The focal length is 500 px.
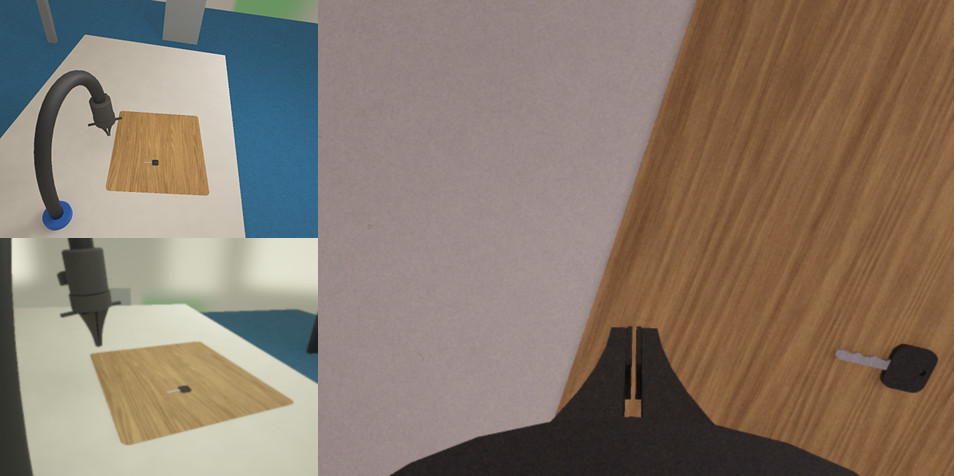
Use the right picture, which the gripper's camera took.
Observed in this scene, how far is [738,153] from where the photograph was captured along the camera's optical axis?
0.234 meters

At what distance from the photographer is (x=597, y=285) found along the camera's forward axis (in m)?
0.249

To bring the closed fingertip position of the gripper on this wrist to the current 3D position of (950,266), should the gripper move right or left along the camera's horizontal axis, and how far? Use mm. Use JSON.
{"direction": "right", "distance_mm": 167}

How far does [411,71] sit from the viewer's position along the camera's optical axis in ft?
0.696

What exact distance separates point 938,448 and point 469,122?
0.322 m

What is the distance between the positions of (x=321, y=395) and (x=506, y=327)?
0.102 m

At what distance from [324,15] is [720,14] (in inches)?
6.48

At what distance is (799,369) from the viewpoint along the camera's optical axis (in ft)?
0.899

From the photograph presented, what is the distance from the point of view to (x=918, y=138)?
9.42 inches

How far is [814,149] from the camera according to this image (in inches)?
9.31

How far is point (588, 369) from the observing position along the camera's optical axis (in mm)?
263

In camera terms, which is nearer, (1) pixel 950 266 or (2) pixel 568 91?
(2) pixel 568 91

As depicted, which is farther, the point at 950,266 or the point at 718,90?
the point at 950,266

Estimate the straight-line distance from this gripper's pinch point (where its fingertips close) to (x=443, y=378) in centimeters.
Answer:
17.1

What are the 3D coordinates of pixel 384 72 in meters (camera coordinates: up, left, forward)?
(0.070, 0.107, 0.211)

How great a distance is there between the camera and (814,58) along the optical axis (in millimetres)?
224

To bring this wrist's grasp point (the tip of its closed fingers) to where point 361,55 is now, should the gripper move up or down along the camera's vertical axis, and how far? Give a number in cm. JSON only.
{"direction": "up", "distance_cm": 10.4}

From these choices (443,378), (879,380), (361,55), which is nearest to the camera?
(361,55)

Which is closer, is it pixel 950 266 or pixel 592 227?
pixel 592 227

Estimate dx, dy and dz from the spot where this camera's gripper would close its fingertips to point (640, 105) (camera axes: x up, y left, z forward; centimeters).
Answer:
(8.7, -0.2, 9.7)

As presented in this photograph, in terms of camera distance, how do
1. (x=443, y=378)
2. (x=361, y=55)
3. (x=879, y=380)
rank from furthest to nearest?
1. (x=879, y=380)
2. (x=443, y=378)
3. (x=361, y=55)

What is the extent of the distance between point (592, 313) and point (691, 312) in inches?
2.00

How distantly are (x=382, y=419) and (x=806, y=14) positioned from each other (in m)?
0.289

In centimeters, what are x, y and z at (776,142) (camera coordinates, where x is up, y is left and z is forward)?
(4.5, -6.6, 23.4)

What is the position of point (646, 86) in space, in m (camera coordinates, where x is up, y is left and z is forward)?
(0.068, -0.005, 0.222)

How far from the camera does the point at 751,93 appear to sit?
226 millimetres

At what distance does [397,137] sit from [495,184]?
1.82 inches
